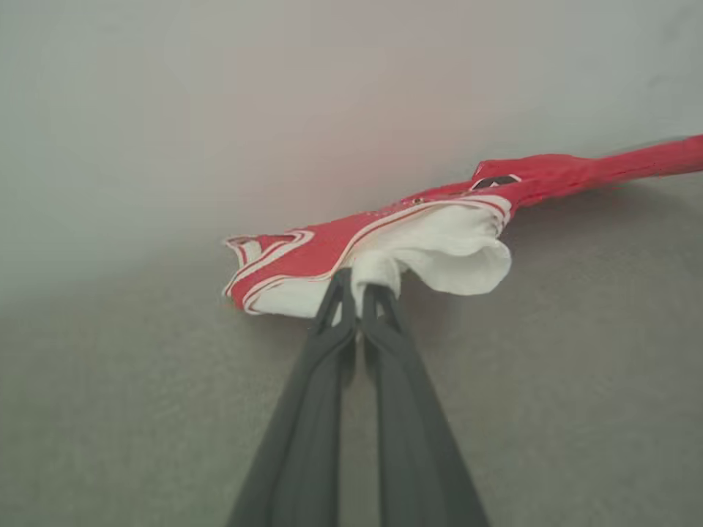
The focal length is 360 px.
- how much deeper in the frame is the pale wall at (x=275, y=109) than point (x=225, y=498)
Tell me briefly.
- About 23.2 cm further away.
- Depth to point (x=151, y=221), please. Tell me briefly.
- Estimated at 44.8 cm.
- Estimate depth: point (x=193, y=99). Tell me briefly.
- That's 37.7 cm.
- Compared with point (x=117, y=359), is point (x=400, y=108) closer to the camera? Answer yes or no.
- No.
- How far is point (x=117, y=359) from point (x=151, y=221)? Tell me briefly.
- Roughly 24.9 cm in a straight line.
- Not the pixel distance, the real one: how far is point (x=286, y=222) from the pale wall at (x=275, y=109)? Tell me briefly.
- I get 15.4 cm.
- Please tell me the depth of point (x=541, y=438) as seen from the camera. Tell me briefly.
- It's roughly 18.6 cm from the lens.
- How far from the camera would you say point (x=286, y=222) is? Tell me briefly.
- About 50.9 cm.
